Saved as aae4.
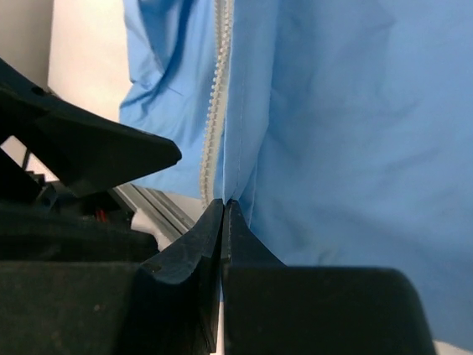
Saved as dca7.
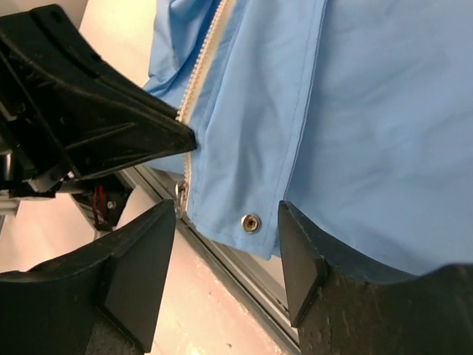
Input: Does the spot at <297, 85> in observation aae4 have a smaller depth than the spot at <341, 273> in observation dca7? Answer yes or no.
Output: no
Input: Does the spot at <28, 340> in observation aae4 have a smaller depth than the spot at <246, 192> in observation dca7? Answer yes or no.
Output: yes
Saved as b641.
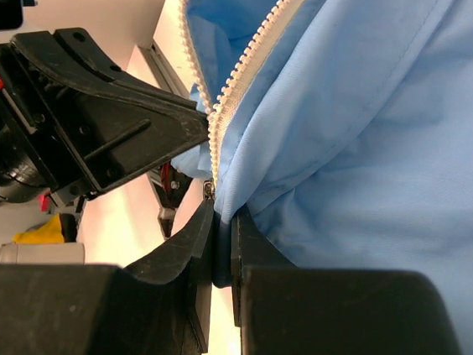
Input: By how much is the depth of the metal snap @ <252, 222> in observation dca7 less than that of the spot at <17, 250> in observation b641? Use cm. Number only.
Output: 57.8
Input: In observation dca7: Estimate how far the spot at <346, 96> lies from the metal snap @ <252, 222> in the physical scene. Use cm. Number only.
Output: 14.6
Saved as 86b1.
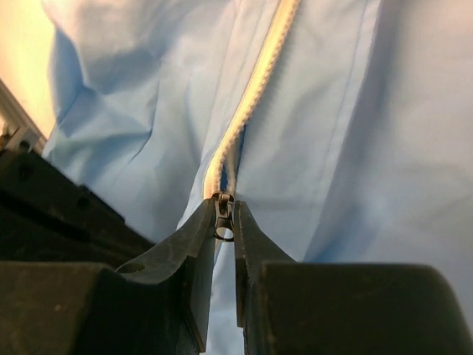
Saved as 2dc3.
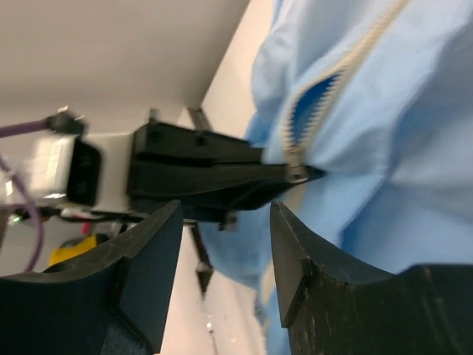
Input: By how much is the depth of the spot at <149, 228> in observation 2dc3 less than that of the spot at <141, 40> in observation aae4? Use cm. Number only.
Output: 21.5
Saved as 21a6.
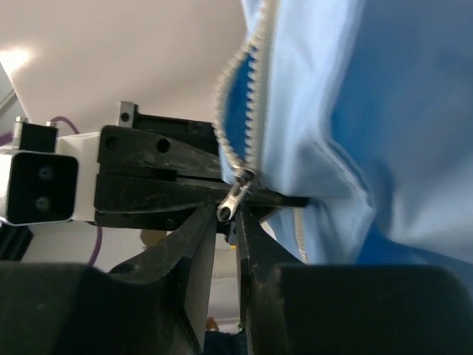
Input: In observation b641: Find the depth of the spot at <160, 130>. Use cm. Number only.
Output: 18.1
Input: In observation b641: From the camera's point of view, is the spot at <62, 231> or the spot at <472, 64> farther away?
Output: spot at <62, 231>
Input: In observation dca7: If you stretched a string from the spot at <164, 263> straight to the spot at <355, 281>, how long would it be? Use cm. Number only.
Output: 9.0
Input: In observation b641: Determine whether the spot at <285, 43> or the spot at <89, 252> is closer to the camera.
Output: spot at <285, 43>
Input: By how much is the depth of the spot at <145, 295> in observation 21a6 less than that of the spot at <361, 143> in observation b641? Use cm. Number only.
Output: 13.7
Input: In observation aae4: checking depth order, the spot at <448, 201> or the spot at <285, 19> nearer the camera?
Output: spot at <448, 201>
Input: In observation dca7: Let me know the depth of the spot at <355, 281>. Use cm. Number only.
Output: 5.9
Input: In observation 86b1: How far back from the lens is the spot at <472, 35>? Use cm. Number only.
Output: 14.3
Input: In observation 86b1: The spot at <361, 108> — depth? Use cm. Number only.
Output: 17.1
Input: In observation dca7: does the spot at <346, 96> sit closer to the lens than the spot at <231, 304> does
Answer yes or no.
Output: yes
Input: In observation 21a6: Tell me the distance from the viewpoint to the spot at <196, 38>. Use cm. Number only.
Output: 61.8
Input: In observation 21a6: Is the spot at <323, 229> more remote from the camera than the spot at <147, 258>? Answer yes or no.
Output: yes
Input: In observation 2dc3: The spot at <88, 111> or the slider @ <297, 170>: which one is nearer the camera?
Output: slider @ <297, 170>
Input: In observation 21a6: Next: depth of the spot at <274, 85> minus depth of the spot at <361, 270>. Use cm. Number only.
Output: 9.0
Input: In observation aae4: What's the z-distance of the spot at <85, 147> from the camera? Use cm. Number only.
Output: 17.6
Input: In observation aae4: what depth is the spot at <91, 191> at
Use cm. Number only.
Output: 19.6
